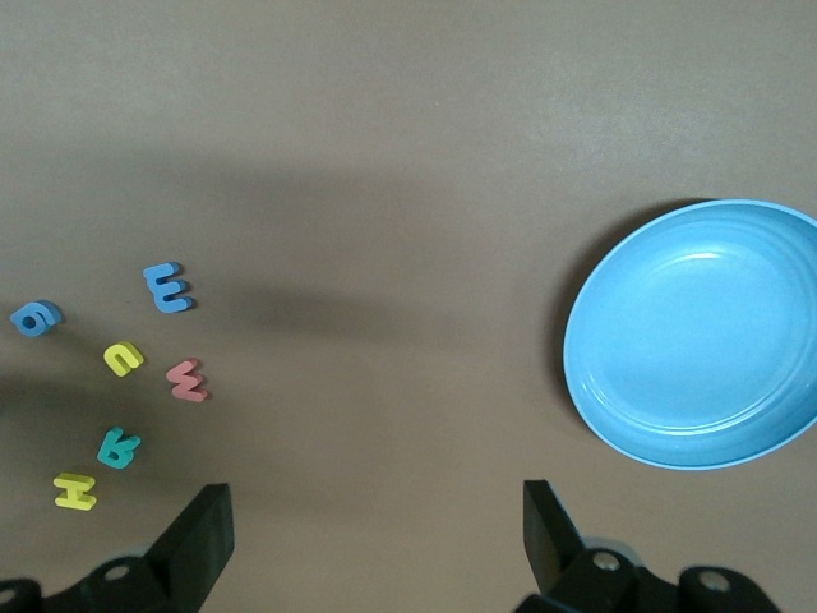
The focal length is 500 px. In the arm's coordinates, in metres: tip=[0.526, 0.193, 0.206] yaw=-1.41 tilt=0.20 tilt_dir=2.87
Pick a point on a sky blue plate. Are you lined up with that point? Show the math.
Sky blue plate: at (691, 339)
Where the gripper would land: (417, 306)
Offset right in the image ≈ 0.199 m
Offset up in the image ≈ -0.022 m
Image right, in the arm's axes = (cos(yaw), sin(yaw)) = (cos(-1.41), sin(-1.41)) = (0.160, -0.987)
Image up, in the arm's axes = (-sin(yaw), cos(yaw)) = (0.987, 0.160)
Move = offset right * image right + offset up * image up = 0.199 * (0.160, -0.987) + (-0.022) * (0.987, 0.160) = (0.010, -0.200) m
New position = tip + move = (0.526, 0.193) + (0.010, -0.200) = (0.536, -0.007) m
Length of the move = sqrt(0.010^2 + (-0.200)^2) = 0.200 m
Lined up (within 0.02 m)? 0.200 >= 0.02, so no
